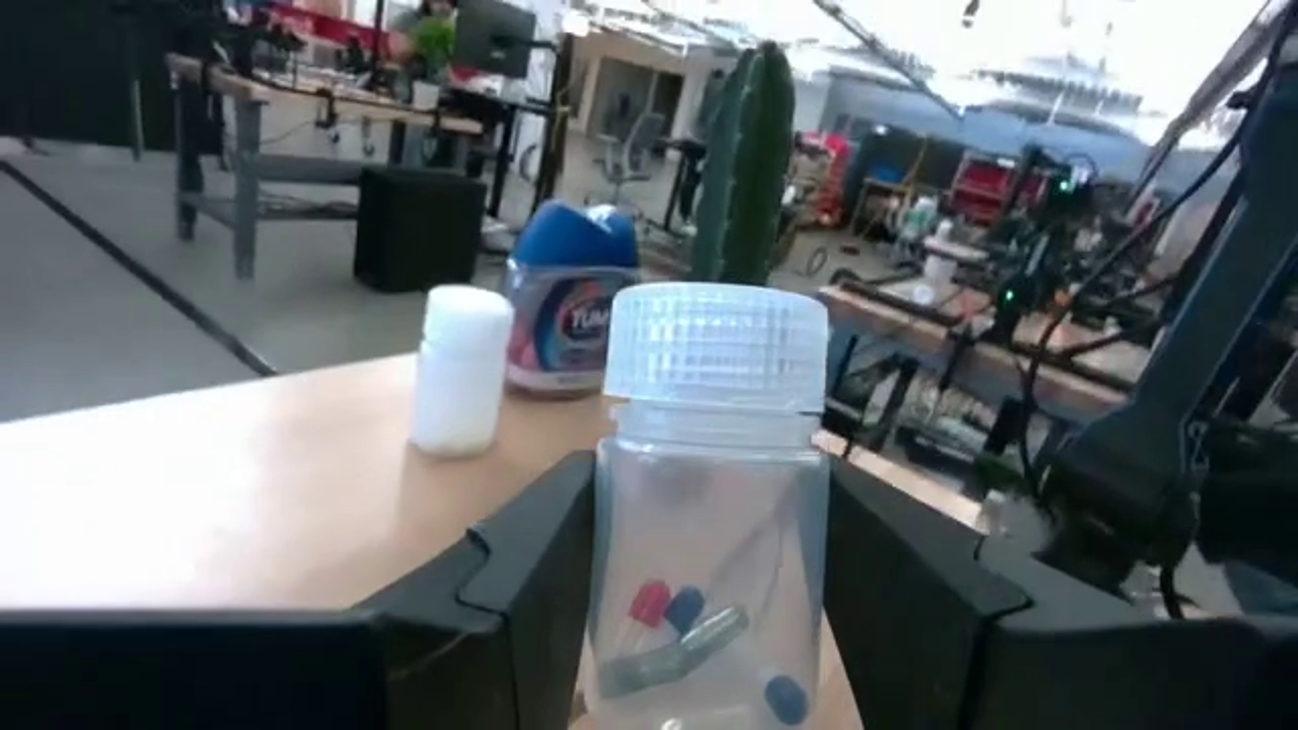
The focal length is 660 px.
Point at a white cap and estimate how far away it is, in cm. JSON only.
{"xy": [714, 343], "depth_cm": 9.3}
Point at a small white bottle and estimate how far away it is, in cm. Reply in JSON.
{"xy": [471, 313], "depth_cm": 24.1}
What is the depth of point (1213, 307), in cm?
42.2
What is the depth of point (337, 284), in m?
3.05
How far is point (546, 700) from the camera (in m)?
0.07
